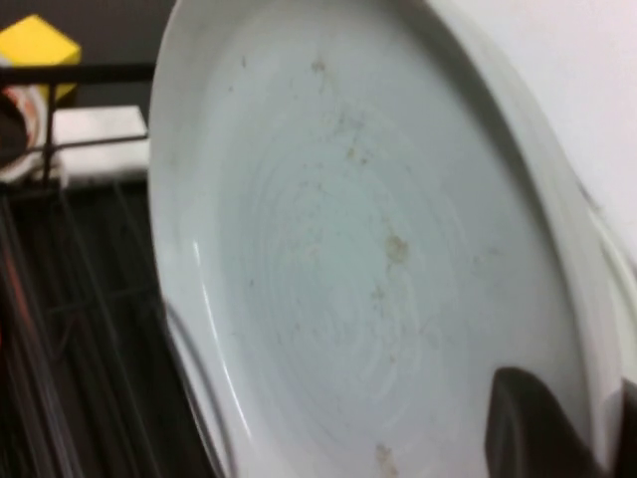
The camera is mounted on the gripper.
1. Between the plate at [348, 248] and point [598, 113], which is nearer the lens?
the plate at [348, 248]
2. As seen in the photo, which lies farther from the camera: point [507, 30] or point [522, 414]?
point [507, 30]
3. Check the photo: how much farther is point [102, 148] than point [159, 424]? In mm, please.
52 mm
